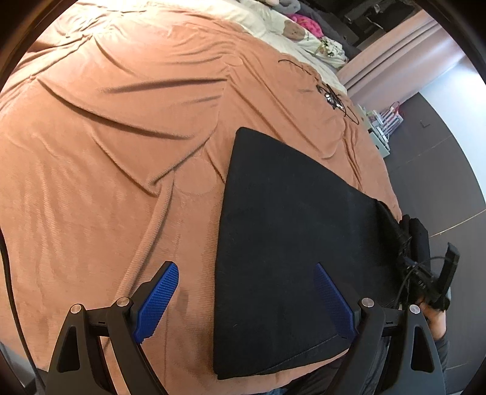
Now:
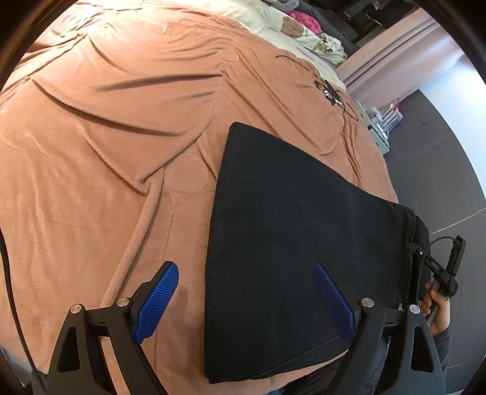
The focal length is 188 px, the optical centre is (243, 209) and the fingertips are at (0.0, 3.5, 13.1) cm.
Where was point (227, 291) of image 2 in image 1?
[235, 289]
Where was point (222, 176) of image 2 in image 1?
[229, 179]
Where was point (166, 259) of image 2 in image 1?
[173, 259]
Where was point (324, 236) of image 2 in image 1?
[325, 237]
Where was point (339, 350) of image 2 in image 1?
[340, 349]
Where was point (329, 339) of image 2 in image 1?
[330, 338]
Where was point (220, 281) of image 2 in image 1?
[229, 279]
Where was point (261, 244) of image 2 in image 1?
[267, 244]
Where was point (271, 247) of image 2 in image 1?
[276, 247]
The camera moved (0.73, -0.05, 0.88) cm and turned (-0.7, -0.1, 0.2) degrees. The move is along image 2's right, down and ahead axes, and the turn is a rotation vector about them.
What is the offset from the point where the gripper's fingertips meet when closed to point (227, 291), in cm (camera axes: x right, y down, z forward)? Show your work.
Same point in image 1: (235, 289)
Lens distortion: small
Without the rotation = (235, 289) rotated by (0.7, 0.1, -0.2) degrees = (236, 286)
Disparity in x = 236 - 227 = 9 px, too small to triangulate
Estimated depth ≈ 15.0 cm
Right of the camera ≈ -1.4 cm
Down from the camera ≈ 7.1 cm
Offset = (right, down, depth) - fingertips = (-1.4, 7.1, 15.0) - (0.0, 3.5, 13.1) = (-1.4, 3.6, 1.9) cm
Between the fingers? no
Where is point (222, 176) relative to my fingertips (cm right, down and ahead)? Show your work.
Same point in image 1: (229, 179)
Lens distortion: small
Without the rotation = (229, 179) rotated by (0.7, 0.1, -0.2) degrees = (229, 177)
Disparity in x = 229 - 222 = 7 px, too small to triangulate
Estimated depth ≈ 18.9 cm
Right of the camera = (x - centre x) · depth / focal length = (222 - 243) · 18.9 / 188 = -2.1 cm
Down from the camera = (y - centre y) · depth / focal length = (176 - 209) · 18.9 / 188 = -3.3 cm
Offset = (right, down, depth) - fingertips = (-2.1, -3.3, 18.9) - (0.0, 3.5, 13.1) = (-2.1, -6.8, 5.8) cm
Between the fingers? no
